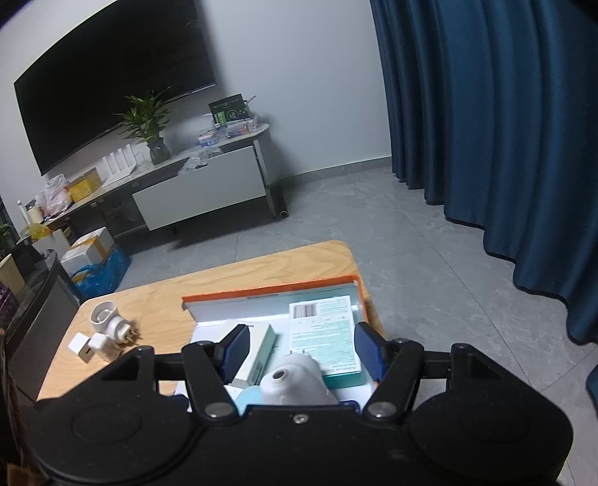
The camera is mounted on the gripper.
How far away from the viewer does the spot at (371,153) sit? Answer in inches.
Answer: Around 61.7 in.
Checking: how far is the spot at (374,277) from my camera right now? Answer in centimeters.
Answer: Around 92.5 cm.
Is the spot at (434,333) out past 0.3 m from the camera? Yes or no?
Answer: Yes.
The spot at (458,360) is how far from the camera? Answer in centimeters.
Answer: 7.6 cm.
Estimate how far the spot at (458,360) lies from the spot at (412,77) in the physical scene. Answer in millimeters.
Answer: Best guess: 1351 mm.
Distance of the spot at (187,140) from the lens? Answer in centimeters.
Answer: About 139.4 cm.
